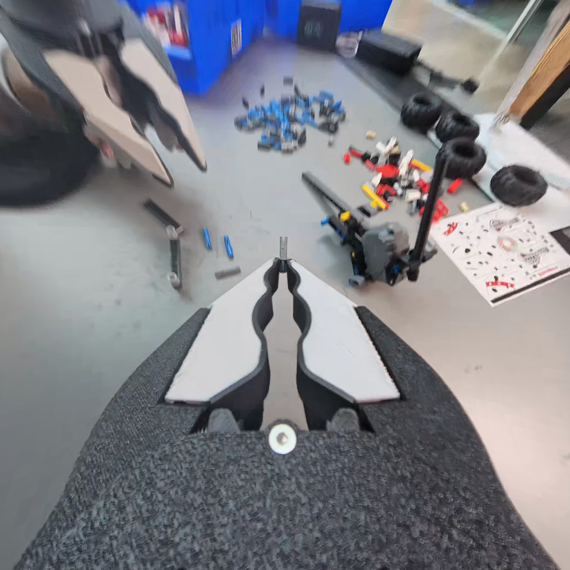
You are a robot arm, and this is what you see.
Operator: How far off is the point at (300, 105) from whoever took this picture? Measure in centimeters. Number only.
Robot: 36.5
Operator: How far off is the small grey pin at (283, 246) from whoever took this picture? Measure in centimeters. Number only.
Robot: 15.1
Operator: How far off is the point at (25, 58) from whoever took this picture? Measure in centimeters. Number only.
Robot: 15.4
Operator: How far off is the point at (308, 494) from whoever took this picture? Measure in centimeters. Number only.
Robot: 4.4
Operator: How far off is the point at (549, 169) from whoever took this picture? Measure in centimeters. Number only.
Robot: 32.7
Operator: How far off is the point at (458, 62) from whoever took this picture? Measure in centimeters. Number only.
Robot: 222.9
